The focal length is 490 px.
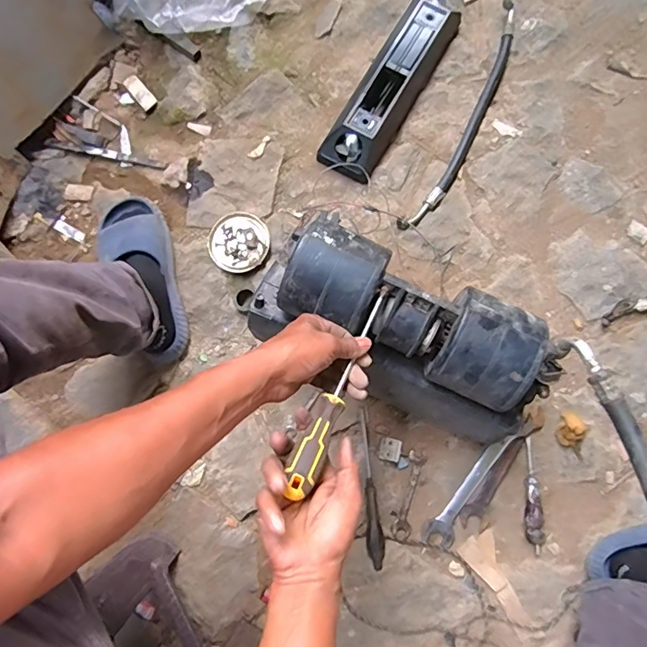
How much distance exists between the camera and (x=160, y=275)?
2.582 ft

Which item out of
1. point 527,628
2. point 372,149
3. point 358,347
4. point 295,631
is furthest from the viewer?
point 372,149

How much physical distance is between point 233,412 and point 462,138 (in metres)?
0.709

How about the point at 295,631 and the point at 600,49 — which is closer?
the point at 295,631

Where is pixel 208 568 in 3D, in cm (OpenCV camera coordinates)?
(-17.6, 37.5, 74.6)

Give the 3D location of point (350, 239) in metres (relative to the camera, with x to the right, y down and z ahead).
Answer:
(0.033, -0.100, 0.586)

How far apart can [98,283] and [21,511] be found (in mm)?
371

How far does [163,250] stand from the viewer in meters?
0.812

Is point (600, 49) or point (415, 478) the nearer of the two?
point (415, 478)

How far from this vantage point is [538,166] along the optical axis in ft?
2.964

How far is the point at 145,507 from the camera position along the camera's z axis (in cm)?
37.5

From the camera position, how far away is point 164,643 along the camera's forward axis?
0.733 meters

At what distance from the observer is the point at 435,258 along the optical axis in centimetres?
86.8

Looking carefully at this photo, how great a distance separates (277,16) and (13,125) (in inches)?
20.58

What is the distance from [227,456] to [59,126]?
0.667m

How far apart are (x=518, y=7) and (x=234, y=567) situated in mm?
1141

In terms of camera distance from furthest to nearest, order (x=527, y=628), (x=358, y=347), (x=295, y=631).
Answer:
1. (x=527, y=628)
2. (x=358, y=347)
3. (x=295, y=631)

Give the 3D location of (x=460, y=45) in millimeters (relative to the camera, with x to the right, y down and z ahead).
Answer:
(266, -538, 956)

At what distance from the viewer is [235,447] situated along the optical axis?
0.791 m

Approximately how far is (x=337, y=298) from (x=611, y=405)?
32.4cm

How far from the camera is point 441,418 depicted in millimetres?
677

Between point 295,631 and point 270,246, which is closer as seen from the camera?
point 295,631

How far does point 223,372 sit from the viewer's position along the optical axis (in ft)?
1.416
